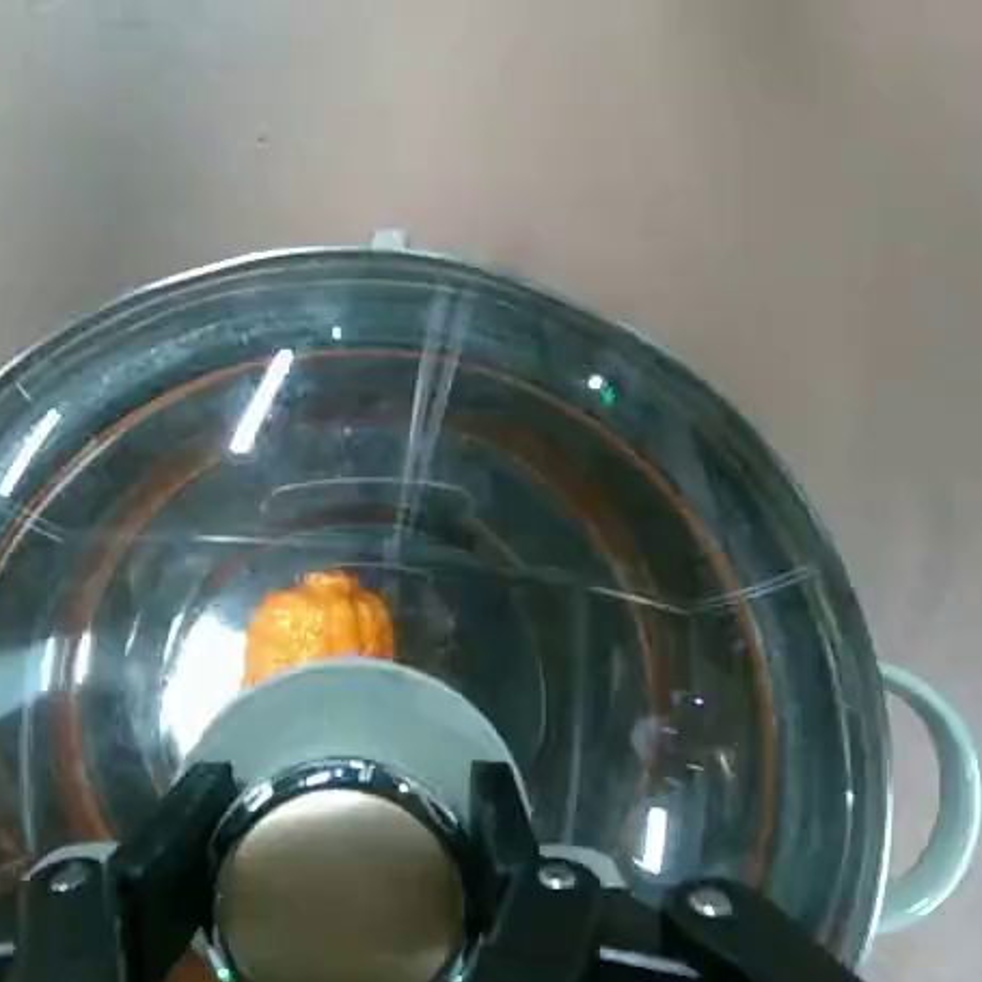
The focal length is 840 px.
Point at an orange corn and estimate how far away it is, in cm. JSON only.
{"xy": [318, 622], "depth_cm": 23.5}
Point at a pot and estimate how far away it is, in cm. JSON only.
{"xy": [957, 784], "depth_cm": 20.0}
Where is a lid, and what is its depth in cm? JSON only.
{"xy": [566, 542], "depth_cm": 23.0}
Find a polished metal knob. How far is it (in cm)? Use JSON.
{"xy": [339, 918], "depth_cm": 12.3}
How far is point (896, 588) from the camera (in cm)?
32.4
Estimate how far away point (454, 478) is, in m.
0.23
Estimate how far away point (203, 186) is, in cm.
32.4
